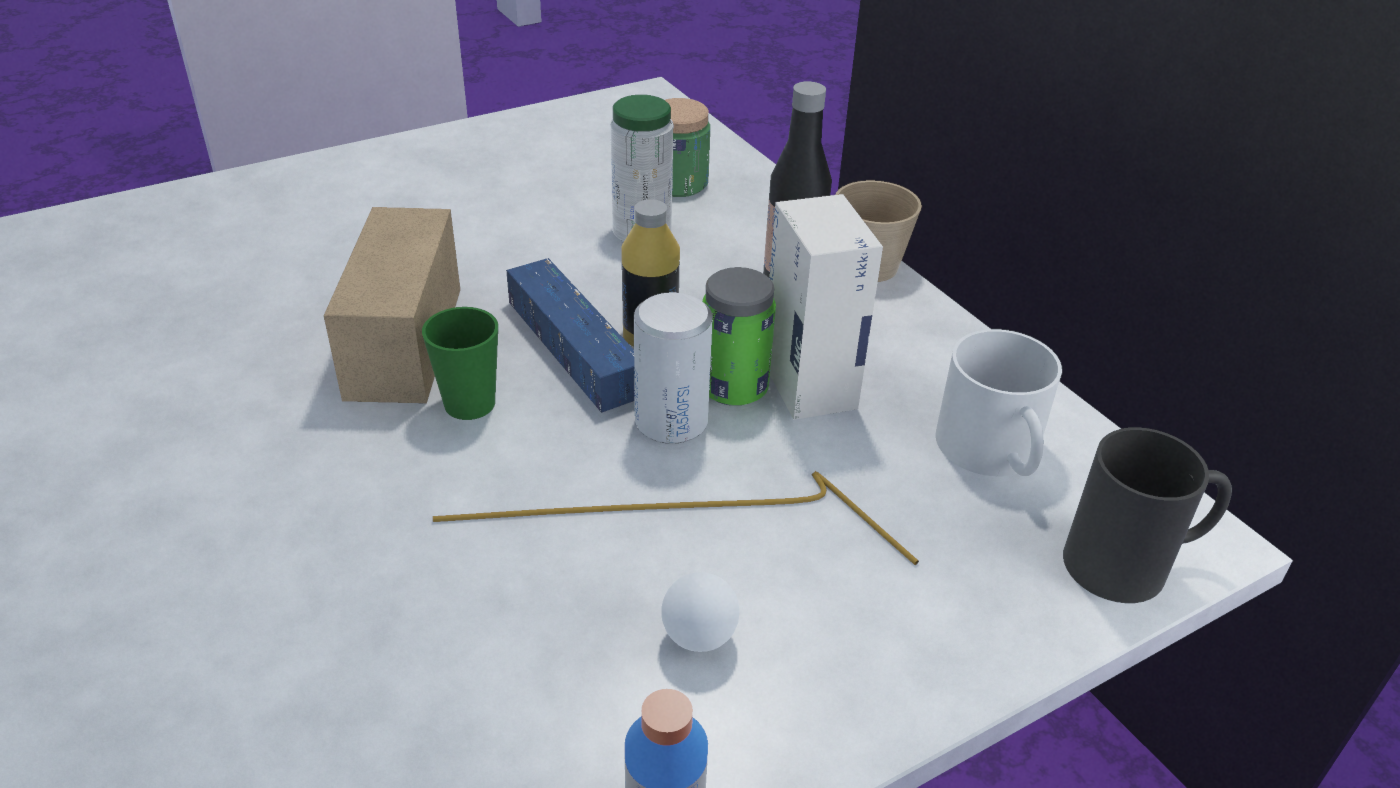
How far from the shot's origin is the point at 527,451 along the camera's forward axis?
999 mm

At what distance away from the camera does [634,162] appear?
3.923ft

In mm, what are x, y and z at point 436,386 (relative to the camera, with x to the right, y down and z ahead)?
(-246, -7, 1065)

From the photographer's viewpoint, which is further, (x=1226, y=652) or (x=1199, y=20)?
(x=1226, y=652)

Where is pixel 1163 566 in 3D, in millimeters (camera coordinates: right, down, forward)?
(351, 130, 864)

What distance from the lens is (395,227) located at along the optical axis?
3.601 feet

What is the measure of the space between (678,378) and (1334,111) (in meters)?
0.733

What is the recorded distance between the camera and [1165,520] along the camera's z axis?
827 millimetres

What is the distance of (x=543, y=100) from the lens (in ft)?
10.959

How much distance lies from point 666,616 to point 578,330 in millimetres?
349

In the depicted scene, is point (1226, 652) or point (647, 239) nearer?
point (647, 239)

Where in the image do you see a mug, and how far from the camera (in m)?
(1133, 525), 0.835 m

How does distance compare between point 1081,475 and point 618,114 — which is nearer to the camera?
point 1081,475

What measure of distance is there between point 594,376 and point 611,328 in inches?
2.64

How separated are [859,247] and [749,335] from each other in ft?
0.414

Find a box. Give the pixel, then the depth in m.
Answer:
(574, 333), 1.067 m

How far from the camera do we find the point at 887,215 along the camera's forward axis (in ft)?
4.083

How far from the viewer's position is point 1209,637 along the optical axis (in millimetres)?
1513

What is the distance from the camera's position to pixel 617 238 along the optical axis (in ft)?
4.194
